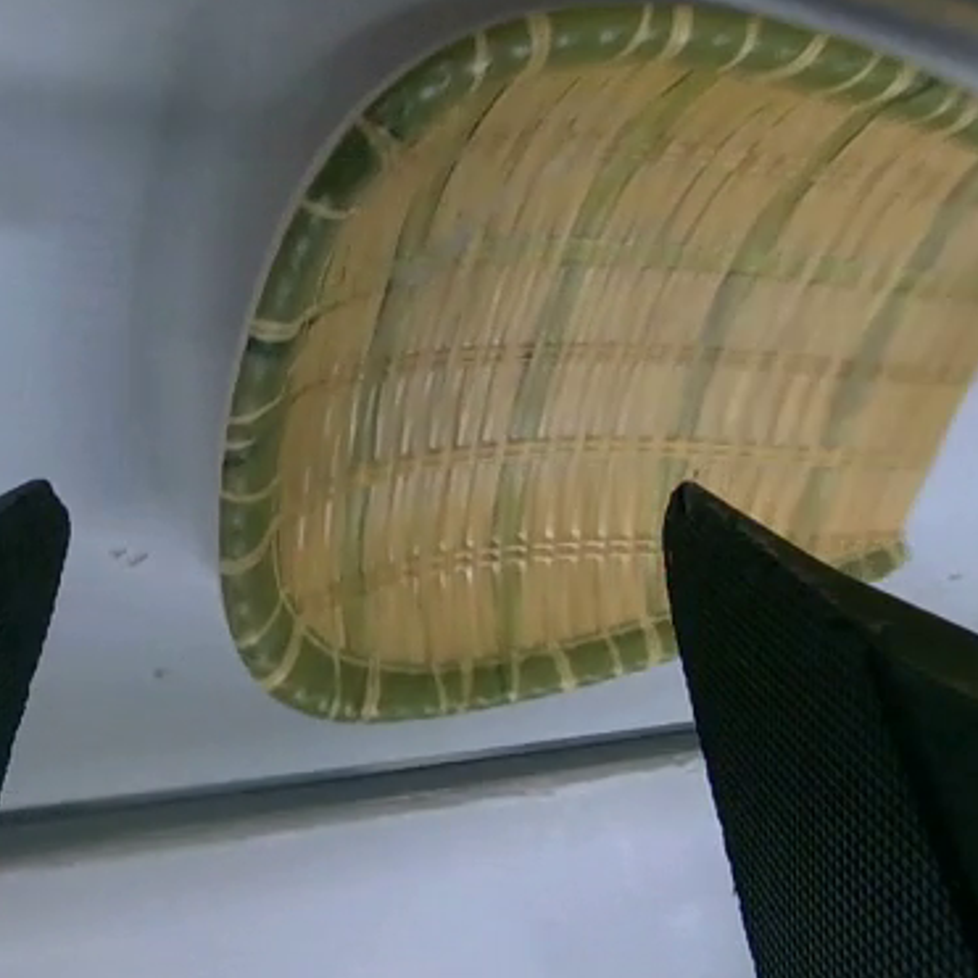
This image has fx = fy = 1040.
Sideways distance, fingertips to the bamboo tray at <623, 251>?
Right by 54 mm.
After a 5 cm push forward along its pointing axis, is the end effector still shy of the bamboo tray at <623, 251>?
Yes.
